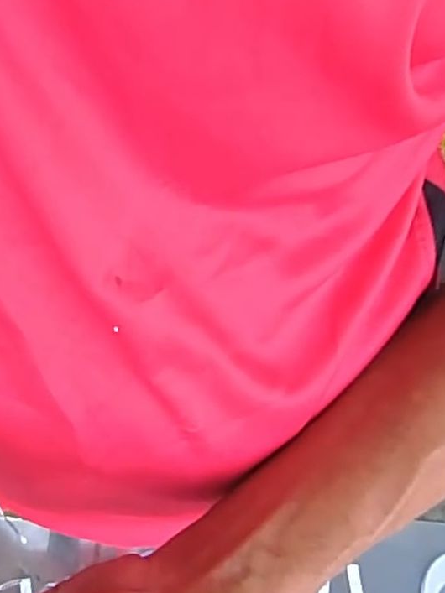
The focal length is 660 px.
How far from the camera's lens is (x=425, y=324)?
0.321 meters

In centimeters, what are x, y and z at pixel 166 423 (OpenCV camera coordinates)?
(-2.3, 5.3, 26.6)

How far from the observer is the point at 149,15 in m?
0.177

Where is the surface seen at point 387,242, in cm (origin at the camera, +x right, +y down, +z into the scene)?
(6.8, -2.1, 29.7)

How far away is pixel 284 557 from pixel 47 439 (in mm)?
109

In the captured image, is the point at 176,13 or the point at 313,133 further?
the point at 313,133

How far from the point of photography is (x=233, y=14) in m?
0.178

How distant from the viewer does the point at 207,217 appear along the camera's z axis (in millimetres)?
251

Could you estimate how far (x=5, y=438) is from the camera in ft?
0.892

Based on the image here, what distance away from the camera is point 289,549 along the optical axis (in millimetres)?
258

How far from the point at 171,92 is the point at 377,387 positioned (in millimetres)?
169

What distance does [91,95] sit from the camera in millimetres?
195

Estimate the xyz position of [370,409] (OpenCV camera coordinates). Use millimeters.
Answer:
(64, 51, 298)

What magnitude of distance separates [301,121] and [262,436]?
133 millimetres

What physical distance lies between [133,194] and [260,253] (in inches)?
2.38

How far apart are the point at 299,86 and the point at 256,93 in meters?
0.012

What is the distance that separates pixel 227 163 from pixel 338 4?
0.061m

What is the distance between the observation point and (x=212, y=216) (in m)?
0.252

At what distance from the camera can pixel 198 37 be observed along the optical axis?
0.183 metres
